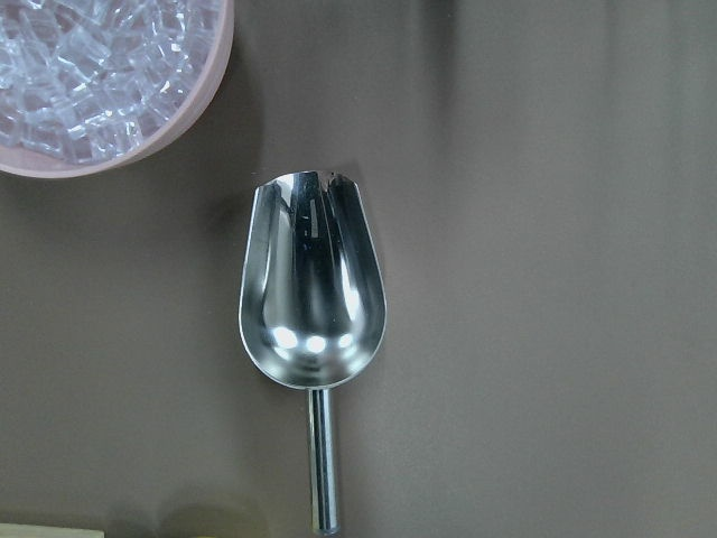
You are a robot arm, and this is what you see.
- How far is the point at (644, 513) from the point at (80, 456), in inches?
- 16.8 in
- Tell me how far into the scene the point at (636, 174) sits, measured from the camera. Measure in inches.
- 14.1 in
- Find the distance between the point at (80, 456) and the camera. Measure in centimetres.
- 39.7 cm
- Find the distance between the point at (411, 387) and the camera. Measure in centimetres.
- 38.1 cm
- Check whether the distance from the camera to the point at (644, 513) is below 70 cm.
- Yes
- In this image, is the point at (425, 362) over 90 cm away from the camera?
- No
